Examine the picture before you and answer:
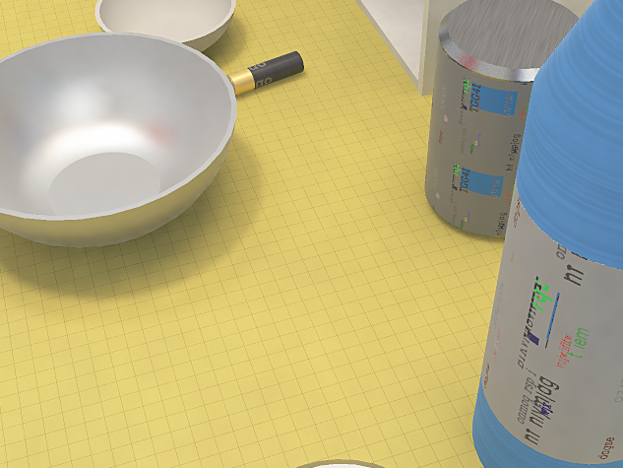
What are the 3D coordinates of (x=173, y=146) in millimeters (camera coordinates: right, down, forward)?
(-81, -51, 560)

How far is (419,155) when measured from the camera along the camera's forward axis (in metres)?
0.56

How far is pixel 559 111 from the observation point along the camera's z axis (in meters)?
0.28

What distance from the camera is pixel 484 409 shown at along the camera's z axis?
401 mm

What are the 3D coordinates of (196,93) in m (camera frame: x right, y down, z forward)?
(-0.067, -0.081, 0.553)

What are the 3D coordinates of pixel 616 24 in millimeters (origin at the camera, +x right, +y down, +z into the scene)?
(85, -58, 266)

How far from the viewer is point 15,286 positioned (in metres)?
0.50

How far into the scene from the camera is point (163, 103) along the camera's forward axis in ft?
1.86

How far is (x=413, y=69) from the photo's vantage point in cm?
61.5

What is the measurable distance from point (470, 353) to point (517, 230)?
0.486ft

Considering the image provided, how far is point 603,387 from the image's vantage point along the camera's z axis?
339 mm

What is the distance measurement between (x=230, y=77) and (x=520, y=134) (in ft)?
0.69

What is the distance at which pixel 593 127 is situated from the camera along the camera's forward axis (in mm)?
275

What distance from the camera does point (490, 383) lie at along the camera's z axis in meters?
0.39
